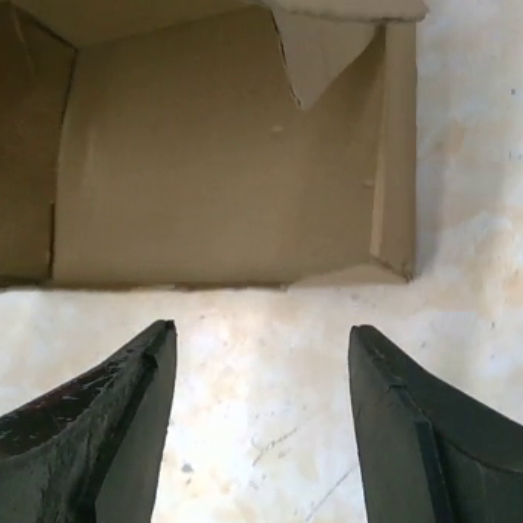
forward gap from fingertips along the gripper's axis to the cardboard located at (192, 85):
24.7 centimeters
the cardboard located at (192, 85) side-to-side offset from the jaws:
4.6 centimeters left
